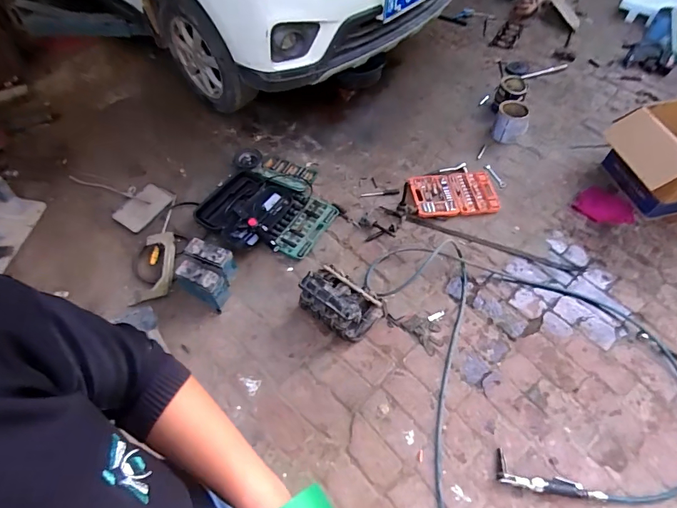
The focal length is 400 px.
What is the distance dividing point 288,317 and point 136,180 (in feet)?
3.506

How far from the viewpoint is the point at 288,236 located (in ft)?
5.771

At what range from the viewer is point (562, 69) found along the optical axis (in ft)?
7.750

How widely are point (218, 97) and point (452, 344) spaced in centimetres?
169.0

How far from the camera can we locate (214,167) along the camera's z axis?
6.538ft

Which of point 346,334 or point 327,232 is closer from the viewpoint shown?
point 346,334

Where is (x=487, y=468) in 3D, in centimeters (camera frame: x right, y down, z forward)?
(46.6, 67.5, 127.1)

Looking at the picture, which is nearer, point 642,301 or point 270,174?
point 642,301

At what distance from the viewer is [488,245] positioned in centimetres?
173.0

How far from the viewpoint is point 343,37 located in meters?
1.727

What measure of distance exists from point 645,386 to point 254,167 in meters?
1.795

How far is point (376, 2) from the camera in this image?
67.33 inches

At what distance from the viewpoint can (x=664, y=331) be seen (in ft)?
4.932

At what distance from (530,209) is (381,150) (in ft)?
2.506

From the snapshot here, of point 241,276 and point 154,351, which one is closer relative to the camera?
point 154,351

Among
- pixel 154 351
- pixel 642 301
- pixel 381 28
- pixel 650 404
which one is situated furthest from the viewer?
pixel 381 28

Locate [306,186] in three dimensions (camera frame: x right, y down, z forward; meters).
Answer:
(-0.152, -0.320, 1.910)

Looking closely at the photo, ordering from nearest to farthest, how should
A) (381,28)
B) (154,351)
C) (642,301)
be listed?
(154,351) < (642,301) < (381,28)

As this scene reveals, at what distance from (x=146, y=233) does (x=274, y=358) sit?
0.875 meters

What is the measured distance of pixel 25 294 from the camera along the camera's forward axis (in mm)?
254

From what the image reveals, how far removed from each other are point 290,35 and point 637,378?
181.4 cm

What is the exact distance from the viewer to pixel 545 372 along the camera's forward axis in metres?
1.438

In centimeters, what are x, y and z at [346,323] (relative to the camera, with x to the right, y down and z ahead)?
(2.7, 24.5, 141.3)
